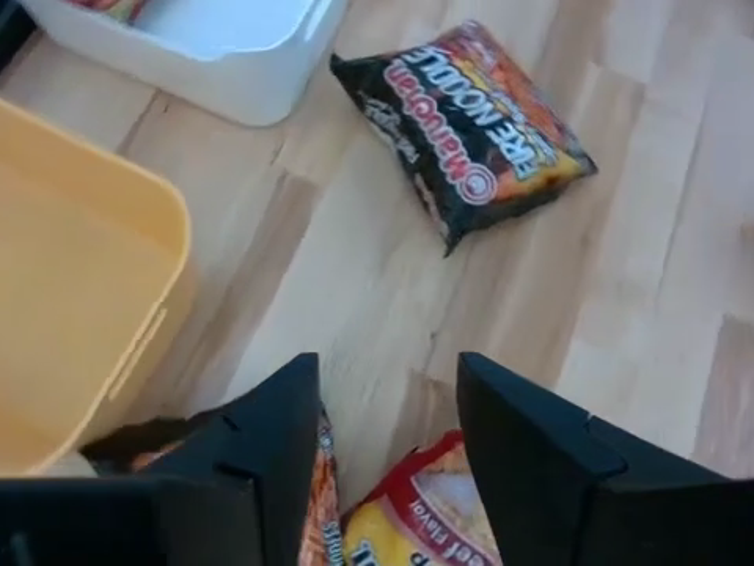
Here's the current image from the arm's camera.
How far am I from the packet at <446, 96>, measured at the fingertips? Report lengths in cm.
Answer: 23.0 centimeters from the fingertips.
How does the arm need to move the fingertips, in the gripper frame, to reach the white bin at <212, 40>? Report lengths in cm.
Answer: Approximately 9.8 centimeters to the left, 9.7 centimeters up and 28.4 centimeters forward.
